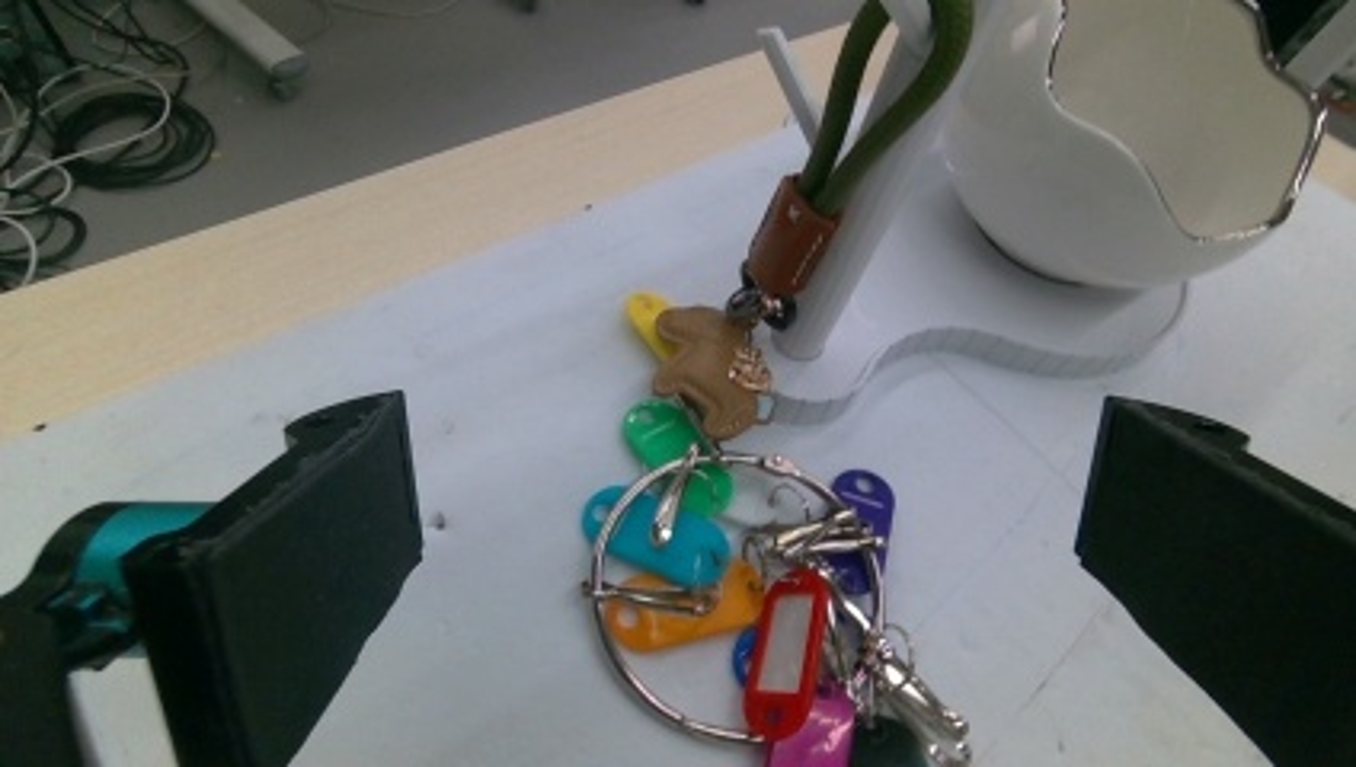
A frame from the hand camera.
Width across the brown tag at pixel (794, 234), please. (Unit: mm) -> around 21 mm
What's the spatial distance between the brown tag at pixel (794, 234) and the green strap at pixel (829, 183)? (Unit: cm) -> around 1.9 cm
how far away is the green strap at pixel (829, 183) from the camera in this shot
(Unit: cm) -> around 18.6 cm
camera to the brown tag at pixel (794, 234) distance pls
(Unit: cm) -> around 20.0 cm
